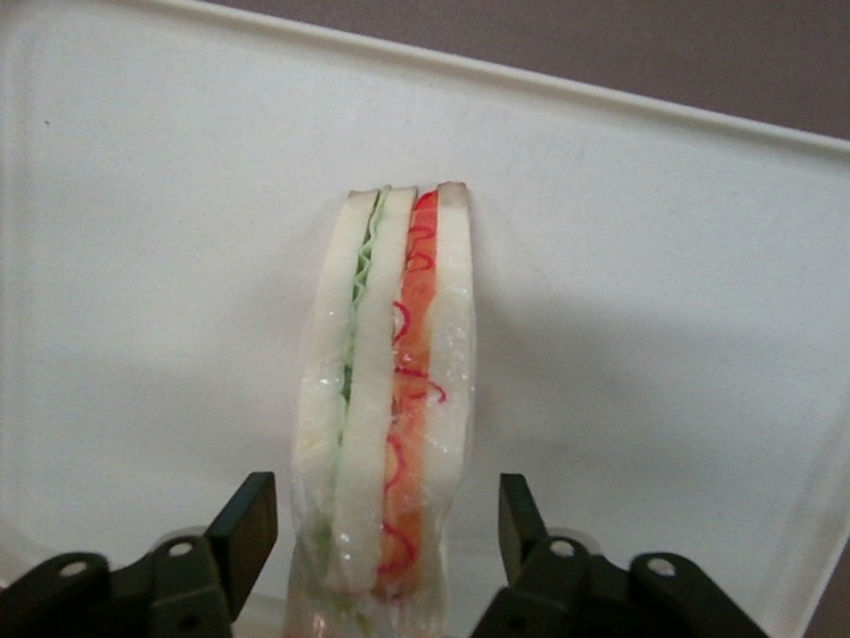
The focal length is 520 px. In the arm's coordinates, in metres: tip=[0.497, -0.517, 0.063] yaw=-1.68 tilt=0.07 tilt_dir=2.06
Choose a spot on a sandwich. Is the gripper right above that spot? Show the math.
Sandwich: at (388, 400)
Going straight down, the gripper lands at: (390, 491)
Offset right in the image ≈ 0.001 m
Offset up in the image ≈ 0.033 m
Image right, in the arm's axes = (cos(yaw), sin(yaw)) = (cos(-1.68), sin(-1.68)) = (-0.109, -0.994)
Image up, in the arm's axes = (-sin(yaw), cos(yaw)) = (0.994, -0.109)
Move = offset right × image right + offset up × image up = 0.001 × (-0.109, -0.994) + 0.033 × (0.994, -0.109) = (0.033, -0.005) m
Goal = tip + move = (0.497, -0.517) + (0.033, -0.005) = (0.530, -0.522) m
Distance to move = √(0.033² + (-0.005)²) = 0.033 m
Lined up (within 0.02 m)? 0.033 ≥ 0.02, so no
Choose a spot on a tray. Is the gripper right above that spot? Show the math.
Tray: at (638, 266)
Going straight down, the gripper lands at: (390, 491)
Offset right in the image ≈ 0.093 m
Offset up in the image ≈ 0.064 m
Image right, in the arm's axes = (cos(yaw), sin(yaw)) = (cos(-1.68), sin(-1.68)) = (-0.109, -0.994)
Image up, in the arm's axes = (-sin(yaw), cos(yaw)) = (0.994, -0.109)
Move = offset right × image right + offset up × image up = 0.093 × (-0.109, -0.994) + 0.064 × (0.994, -0.109) = (0.053, -0.099) m
Goal = tip + move = (0.497, -0.517) + (0.053, -0.099) = (0.550, -0.616) m
Distance to move = √(0.053² + (-0.099)²) = 0.112 m
Lined up (within 0.02 m)? 0.112 ≥ 0.02, so no
